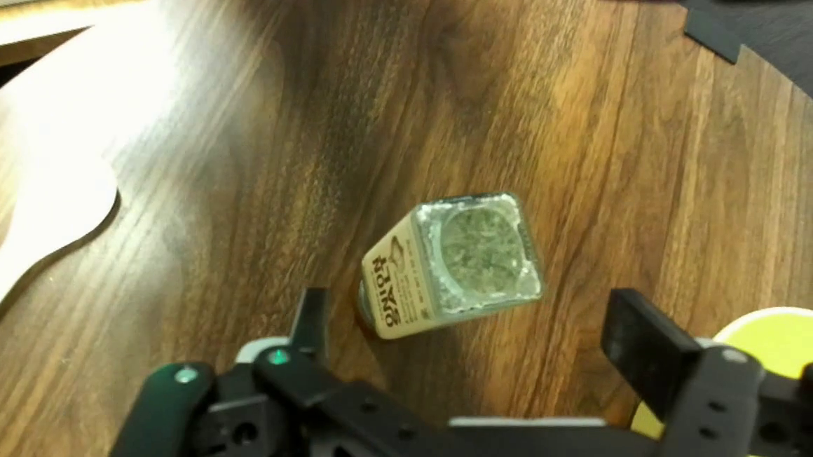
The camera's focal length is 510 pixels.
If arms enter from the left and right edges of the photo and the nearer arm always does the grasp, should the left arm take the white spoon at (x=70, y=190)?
yes
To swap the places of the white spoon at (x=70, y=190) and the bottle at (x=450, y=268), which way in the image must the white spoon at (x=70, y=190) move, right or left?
right
